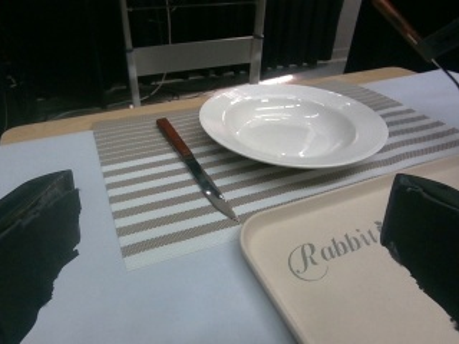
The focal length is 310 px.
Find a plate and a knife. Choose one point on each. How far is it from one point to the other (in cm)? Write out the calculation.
Plate: at (293, 125), depth ≈ 41.1 cm
Knife: at (210, 189), depth ≈ 31.0 cm
Difference in the image plane ≈ 13.8 cm
Depth difference = 41.1 - 31.0 = 10.1 cm
Total distance = sqrt(difference in the image plane^2 + depth difference^2) = sqrt(13.8^2 + 10.1^2) = 17.1 cm
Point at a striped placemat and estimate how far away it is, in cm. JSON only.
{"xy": [169, 224], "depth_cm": 27.5}
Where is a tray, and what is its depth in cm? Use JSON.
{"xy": [347, 297], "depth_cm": 21.4}
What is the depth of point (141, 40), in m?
1.96
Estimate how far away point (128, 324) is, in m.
0.20
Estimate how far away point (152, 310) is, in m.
0.21
